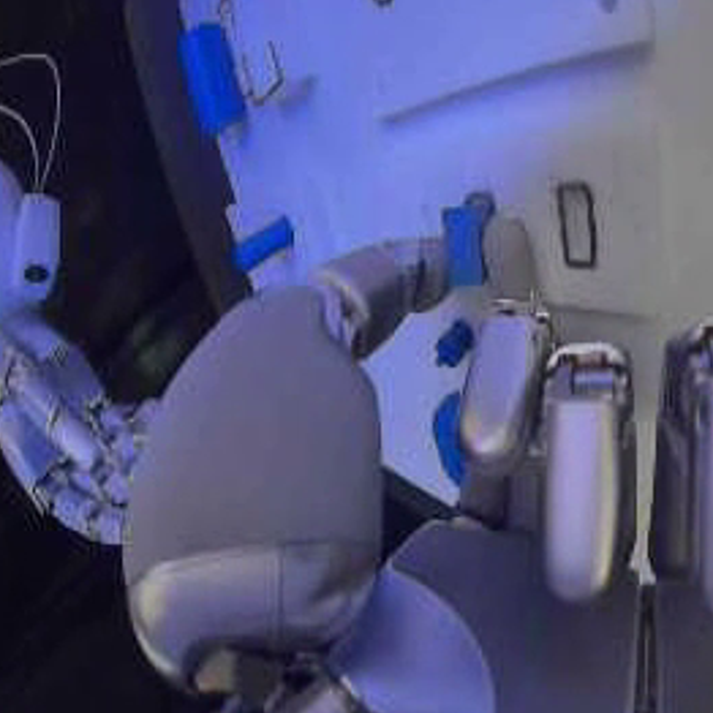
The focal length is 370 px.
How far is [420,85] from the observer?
11.6 cm

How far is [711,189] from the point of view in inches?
2.43

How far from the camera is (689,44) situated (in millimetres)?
51

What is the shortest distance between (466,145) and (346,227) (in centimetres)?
9.4

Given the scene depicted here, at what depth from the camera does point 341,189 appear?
0.625 ft

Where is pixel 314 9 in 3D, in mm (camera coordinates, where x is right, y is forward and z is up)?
(-26, 144, 127)

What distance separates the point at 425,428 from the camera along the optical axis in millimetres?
257

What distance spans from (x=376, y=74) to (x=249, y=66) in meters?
0.103

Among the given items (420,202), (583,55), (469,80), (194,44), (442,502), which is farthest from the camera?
(442,502)

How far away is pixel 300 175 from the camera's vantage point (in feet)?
0.716

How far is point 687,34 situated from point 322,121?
163 millimetres

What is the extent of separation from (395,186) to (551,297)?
7.9 cm

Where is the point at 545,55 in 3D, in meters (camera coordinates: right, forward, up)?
(0.049, 0.078, 0.067)

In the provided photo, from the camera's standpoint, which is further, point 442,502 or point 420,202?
point 442,502

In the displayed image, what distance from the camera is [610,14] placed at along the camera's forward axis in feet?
0.196

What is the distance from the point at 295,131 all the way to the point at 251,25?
56mm

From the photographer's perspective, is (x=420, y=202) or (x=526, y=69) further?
(x=420, y=202)

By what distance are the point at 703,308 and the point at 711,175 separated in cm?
3.4

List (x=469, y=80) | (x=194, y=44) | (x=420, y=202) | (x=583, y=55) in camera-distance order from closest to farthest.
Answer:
1. (x=583, y=55)
2. (x=469, y=80)
3. (x=420, y=202)
4. (x=194, y=44)

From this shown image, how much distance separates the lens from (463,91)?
0.109 meters

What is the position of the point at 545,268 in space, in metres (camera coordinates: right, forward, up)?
(0.064, 0.113, 0.024)

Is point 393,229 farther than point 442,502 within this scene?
No

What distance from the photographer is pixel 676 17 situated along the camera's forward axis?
0.050 metres
